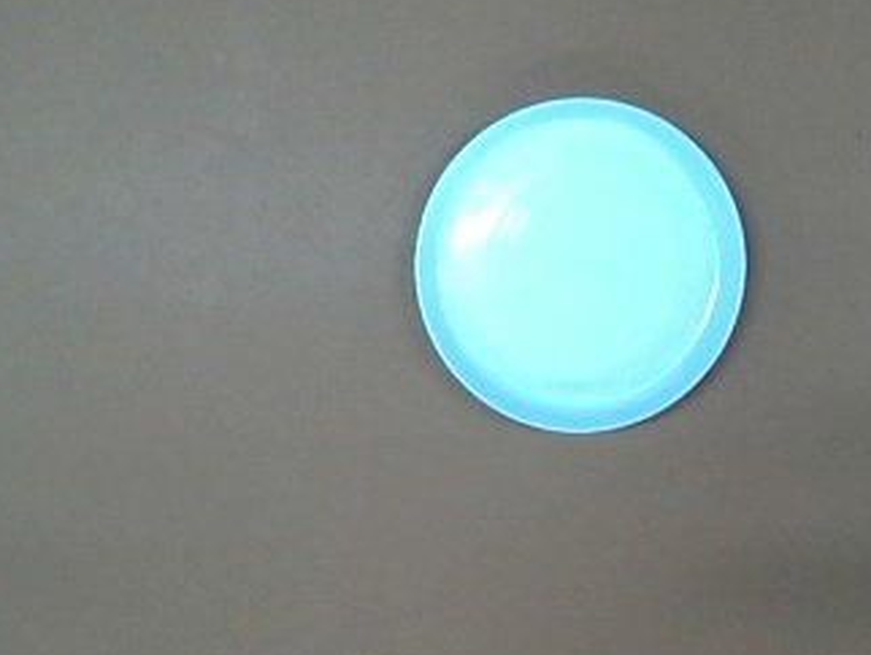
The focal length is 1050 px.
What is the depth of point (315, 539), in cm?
64.0
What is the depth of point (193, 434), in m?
0.637
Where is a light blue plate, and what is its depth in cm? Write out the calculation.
Position in the image: (580, 250)
Endpoints: (463, 382), (697, 149)
Size in the image = √((697 − 463)² + (382 − 149)²) = 330 px
Real size ≈ 18.5 cm
Depth = focal length × real size / size in the image = 1050 × 18.5 / 330 = 58.9 cm
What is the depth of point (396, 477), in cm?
63.1
